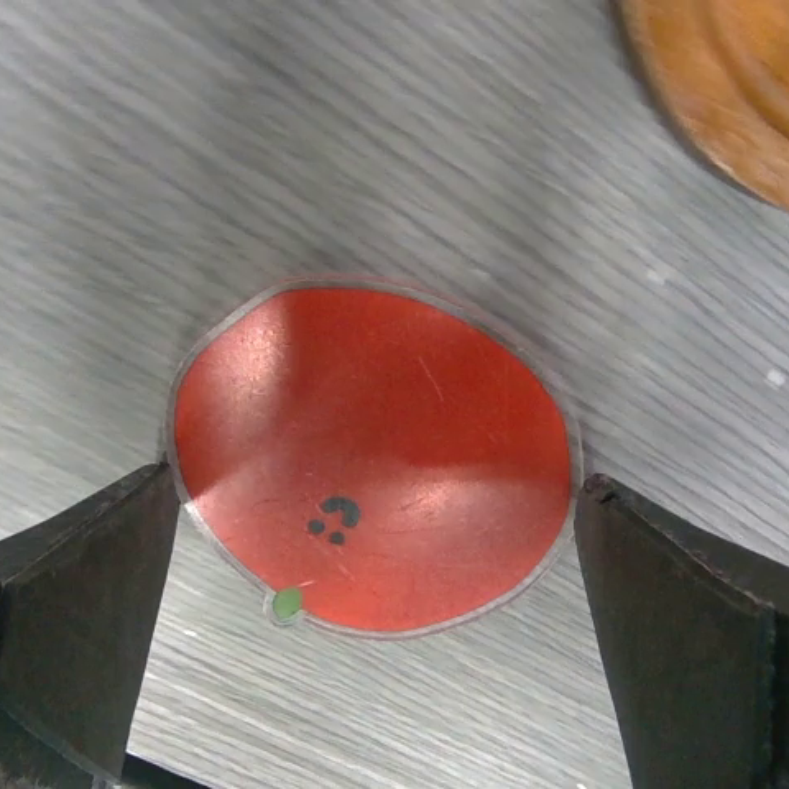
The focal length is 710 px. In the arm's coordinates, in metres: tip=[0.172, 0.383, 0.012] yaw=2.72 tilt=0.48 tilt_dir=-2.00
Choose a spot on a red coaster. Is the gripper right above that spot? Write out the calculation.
Red coaster: pixel (375, 459)
Spot straight below the gripper: (374, 489)
Gap right in the image ≈ 0.000 m
Gap up in the image ≈ 0.009 m
Image right, in the arm's axes = (cos(yaw), sin(yaw)) = (cos(2.72), sin(2.72)) = (-0.912, 0.409)
Image up, in the arm's axes = (-sin(yaw), cos(yaw)) = (-0.409, -0.912)
Move = gap right · image right + gap up · image up = 0.000 · (-0.912, 0.409) + 0.009 · (-0.409, -0.912) = (-0.004, -0.008) m
New position = tip + move = (0.172, 0.383) + (-0.004, -0.008) = (0.168, 0.375) m
Distance to move = √((-0.004)² + (-0.008)²) = 0.009 m
Lined up (within 0.02 m)? 0.009 < 0.02, so yes
